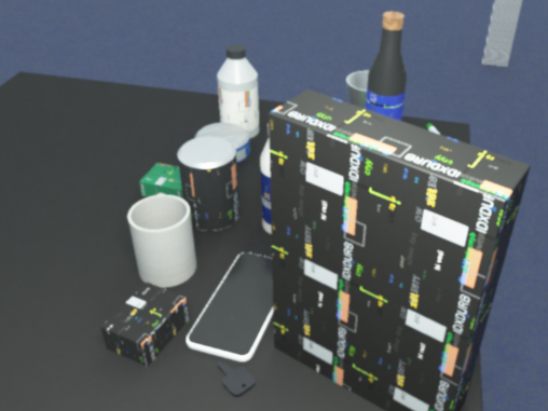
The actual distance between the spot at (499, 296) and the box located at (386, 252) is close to 1394 mm.
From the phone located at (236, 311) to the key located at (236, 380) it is 92 mm.
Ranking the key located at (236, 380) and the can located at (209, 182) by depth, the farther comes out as the can.
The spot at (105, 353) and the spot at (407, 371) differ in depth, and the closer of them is the spot at (407, 371).
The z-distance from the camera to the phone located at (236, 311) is 707 mm.
